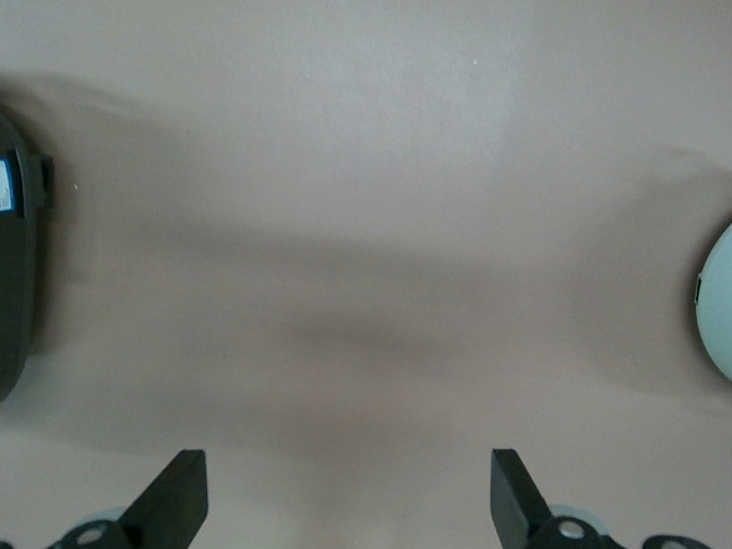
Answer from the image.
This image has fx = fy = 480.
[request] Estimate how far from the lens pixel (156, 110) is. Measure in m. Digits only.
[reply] 0.500
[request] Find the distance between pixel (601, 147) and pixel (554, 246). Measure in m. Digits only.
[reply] 0.112
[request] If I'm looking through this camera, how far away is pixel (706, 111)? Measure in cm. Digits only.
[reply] 48.1
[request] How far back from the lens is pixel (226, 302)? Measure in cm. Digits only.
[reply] 54.4
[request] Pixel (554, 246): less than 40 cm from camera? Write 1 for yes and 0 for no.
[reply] 0
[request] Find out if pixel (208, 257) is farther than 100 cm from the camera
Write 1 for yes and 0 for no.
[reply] 0
